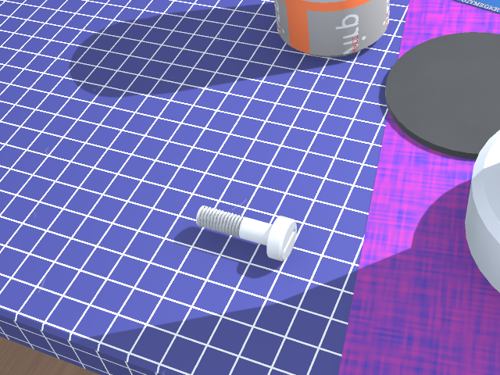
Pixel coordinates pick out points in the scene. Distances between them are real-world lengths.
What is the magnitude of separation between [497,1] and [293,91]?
136mm

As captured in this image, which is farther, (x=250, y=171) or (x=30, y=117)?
(x=30, y=117)

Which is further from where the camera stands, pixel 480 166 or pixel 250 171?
pixel 250 171

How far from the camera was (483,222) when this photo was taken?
11.19 inches

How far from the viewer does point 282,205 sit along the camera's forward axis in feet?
1.124

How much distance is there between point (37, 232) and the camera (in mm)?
350

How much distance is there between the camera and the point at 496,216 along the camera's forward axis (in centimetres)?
28.0

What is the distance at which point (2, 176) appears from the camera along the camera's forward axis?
37.9 centimetres

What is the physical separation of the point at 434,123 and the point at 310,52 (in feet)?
0.277

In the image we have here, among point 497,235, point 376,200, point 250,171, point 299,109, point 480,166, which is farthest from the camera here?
point 299,109

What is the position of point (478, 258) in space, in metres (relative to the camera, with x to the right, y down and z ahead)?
(0.094, 0.029, 0.300)

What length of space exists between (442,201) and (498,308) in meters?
0.059

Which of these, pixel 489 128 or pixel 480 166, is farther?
pixel 489 128

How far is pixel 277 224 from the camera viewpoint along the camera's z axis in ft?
1.021

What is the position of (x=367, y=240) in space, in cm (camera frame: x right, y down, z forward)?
(5.2, 2.3, 32.3)

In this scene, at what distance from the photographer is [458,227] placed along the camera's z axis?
32.2cm

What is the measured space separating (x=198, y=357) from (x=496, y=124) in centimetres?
18.2

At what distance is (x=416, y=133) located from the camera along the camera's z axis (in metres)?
0.357

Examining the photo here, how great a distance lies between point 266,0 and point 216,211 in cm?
18.2

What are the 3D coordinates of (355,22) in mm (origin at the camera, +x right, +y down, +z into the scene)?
(56, -88, 387)

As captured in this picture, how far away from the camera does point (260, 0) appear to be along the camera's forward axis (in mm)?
456

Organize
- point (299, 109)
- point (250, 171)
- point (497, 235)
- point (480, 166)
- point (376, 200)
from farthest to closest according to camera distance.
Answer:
point (299, 109)
point (250, 171)
point (376, 200)
point (480, 166)
point (497, 235)

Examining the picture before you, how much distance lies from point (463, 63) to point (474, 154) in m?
0.066
